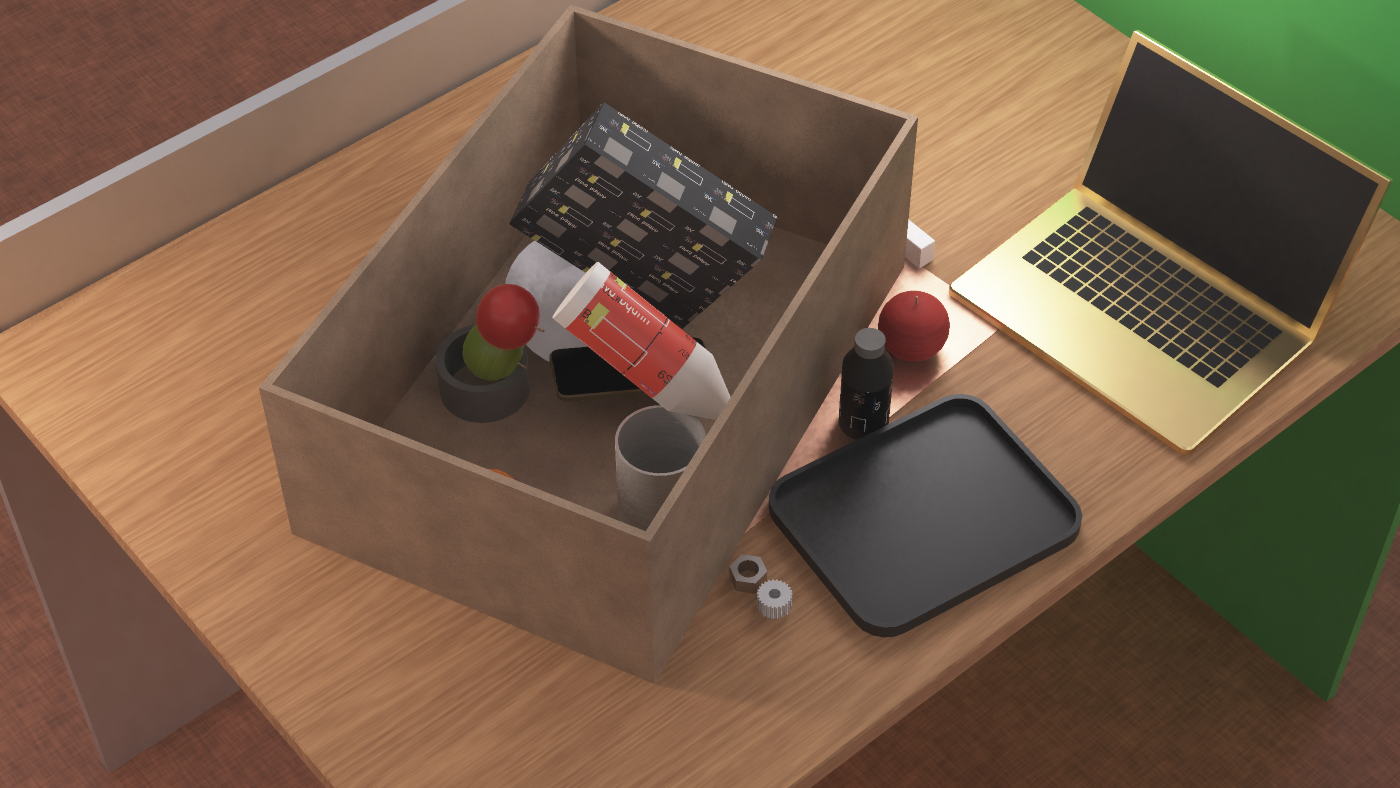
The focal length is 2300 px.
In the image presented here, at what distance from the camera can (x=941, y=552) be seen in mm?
2243

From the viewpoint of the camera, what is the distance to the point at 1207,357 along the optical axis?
7.858 ft

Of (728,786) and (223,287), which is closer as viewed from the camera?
(728,786)

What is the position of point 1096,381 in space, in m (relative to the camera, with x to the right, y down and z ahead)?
(0.409, -0.013, 2.375)

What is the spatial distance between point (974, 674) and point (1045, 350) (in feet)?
2.829

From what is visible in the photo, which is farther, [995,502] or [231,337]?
[231,337]

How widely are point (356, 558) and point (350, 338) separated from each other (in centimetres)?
21.5

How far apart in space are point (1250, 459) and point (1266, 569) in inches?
7.19

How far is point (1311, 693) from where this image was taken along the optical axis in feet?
10.267

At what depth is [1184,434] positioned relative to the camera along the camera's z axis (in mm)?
2329

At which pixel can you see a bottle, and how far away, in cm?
(866, 385), 227.5 cm

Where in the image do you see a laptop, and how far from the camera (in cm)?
[1182,250], 248.9 cm

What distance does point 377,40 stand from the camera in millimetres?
2574

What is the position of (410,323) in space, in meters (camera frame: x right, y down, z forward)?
(-0.293, -0.071, 2.330)

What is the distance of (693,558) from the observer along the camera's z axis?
2.125 metres

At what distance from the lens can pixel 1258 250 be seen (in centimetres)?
242.5

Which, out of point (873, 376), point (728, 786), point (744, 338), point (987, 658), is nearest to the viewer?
point (728, 786)

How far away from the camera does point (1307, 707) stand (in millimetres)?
3115

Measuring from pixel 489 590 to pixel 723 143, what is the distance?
596 millimetres
